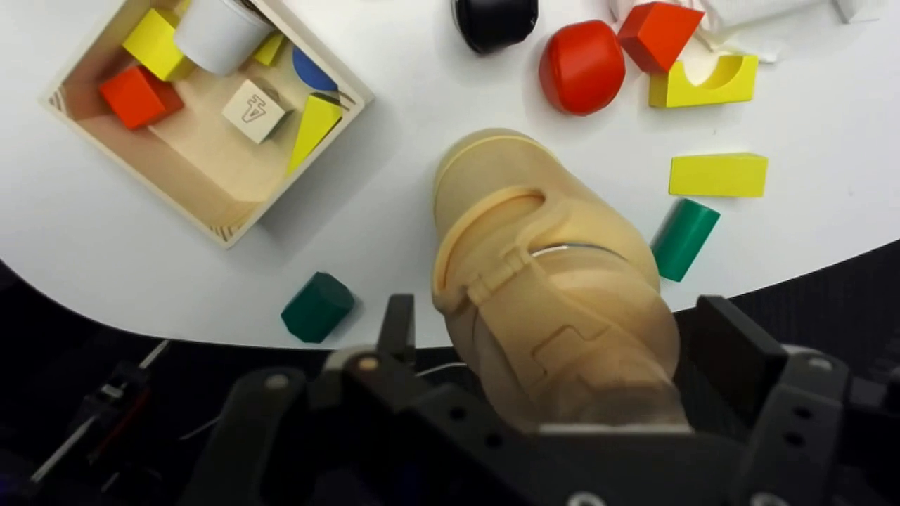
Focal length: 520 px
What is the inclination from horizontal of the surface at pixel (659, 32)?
2°
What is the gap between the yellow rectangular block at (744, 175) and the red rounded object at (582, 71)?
88 mm
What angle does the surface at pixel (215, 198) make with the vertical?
2°
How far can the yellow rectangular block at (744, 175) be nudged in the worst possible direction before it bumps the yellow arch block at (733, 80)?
42 mm
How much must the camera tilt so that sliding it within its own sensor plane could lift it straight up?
68°
